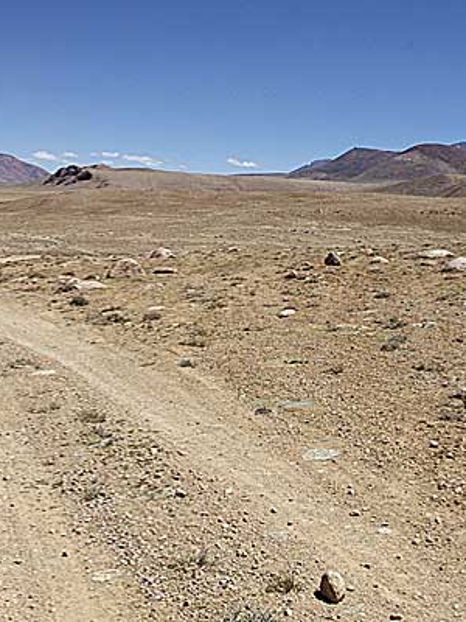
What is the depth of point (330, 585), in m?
5.703
